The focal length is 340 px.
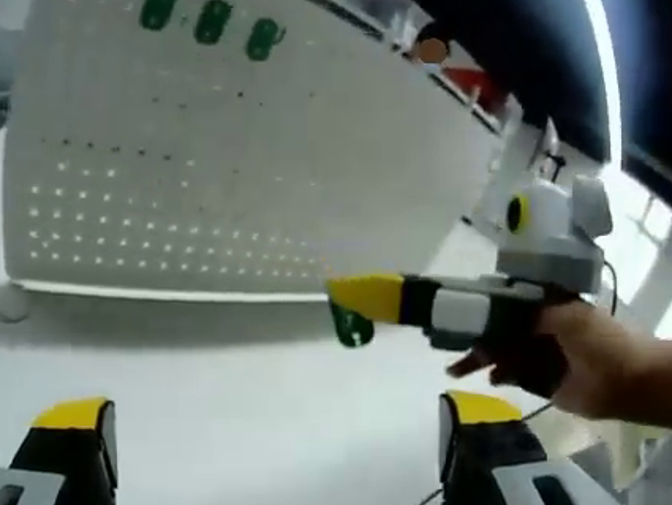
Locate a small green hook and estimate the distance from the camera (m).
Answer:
(353,326), 0.208 m

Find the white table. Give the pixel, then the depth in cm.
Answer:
(237, 410), 29.9 cm

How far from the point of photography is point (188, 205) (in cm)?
32.8

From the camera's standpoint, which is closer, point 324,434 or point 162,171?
point 162,171

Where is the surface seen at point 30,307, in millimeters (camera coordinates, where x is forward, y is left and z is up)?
(245, 319, -64)

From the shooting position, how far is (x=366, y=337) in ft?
0.702

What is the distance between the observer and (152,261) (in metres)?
0.341

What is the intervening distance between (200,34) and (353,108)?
19.5 cm

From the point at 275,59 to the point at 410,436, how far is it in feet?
1.480

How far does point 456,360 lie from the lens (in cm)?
58.0

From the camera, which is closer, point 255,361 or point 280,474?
point 280,474

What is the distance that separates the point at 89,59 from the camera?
0.621 feet

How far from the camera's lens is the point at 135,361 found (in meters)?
0.280

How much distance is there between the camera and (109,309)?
0.313 meters

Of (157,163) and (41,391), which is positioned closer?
(41,391)

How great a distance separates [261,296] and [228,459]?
0.263m

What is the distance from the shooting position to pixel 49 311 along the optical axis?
25.9cm

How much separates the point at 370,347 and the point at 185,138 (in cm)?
38.5

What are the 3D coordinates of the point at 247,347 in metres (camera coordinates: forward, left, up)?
(0.381, 0.103, -0.114)

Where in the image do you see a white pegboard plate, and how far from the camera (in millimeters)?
(222, 157), 318 millimeters
